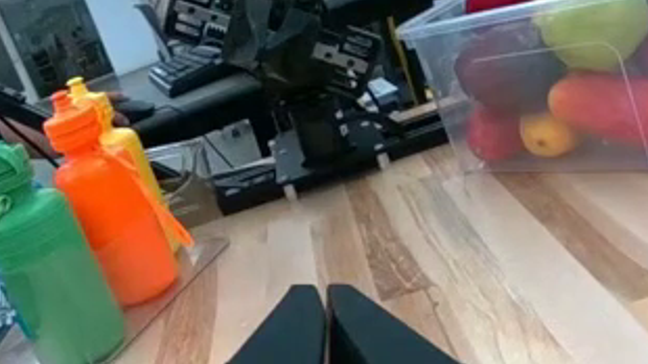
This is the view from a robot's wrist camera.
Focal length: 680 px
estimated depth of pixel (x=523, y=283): 46.2cm
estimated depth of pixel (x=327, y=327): 9.1cm
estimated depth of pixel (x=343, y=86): 64.0cm
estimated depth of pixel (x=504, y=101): 59.5cm
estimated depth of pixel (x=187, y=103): 118.4cm
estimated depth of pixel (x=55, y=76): 527.6cm
